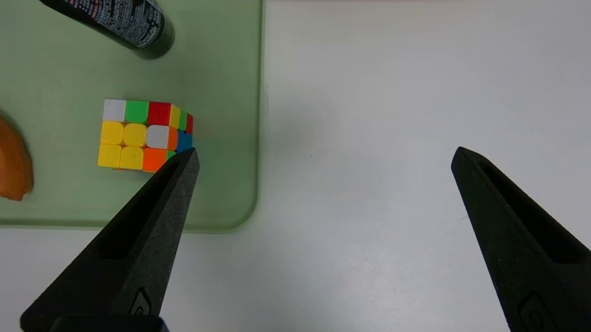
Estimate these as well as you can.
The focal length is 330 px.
The black tube lies at roughly two hundred forty-six millimetres from the camera.
Out of the tray and the puzzle cube, closest to the camera is the puzzle cube.
The Euclidean distance from the puzzle cube seen at [146, 135] to the tray seen at [45, 69] measures one hundred fifty-seven millimetres.
The puzzle cube measures seventy-four millimetres across.
